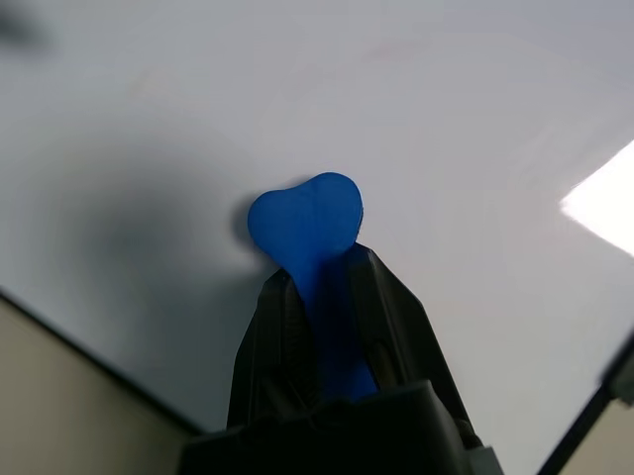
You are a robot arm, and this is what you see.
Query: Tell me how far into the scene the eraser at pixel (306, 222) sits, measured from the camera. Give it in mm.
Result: 128
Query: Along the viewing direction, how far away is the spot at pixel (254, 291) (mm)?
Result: 152
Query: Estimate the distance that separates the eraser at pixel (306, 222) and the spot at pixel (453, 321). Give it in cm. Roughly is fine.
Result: 7
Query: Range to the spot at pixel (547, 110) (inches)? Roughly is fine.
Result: 5
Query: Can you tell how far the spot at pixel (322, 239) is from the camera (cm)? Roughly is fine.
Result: 13
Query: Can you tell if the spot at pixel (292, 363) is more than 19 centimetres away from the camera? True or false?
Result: false
